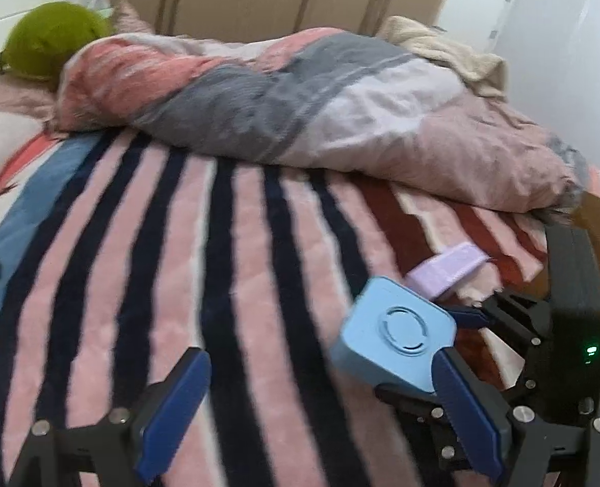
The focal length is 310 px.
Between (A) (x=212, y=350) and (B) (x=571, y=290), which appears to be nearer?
(B) (x=571, y=290)

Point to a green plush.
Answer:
(50,38)

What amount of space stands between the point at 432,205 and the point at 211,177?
32.6 cm

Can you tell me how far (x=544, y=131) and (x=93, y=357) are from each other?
1158mm

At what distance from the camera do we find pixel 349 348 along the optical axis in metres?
0.196

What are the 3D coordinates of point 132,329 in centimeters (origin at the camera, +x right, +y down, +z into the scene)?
(-13.3, 6.5, 21.5)

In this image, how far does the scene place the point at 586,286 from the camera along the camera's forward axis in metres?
0.096

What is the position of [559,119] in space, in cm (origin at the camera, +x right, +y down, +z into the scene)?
(193.6, -99.5, 161.9)

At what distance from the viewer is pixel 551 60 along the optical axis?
1.567 meters

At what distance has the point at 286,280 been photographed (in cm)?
28.5

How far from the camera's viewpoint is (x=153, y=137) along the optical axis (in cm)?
43.7

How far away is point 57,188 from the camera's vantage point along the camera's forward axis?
0.304 meters

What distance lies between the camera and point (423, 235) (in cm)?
37.9

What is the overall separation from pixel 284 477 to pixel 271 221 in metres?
0.253

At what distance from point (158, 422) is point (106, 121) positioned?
49.8 cm

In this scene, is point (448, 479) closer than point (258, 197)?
Yes

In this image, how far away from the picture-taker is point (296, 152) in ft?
1.366

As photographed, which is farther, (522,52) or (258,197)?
(522,52)
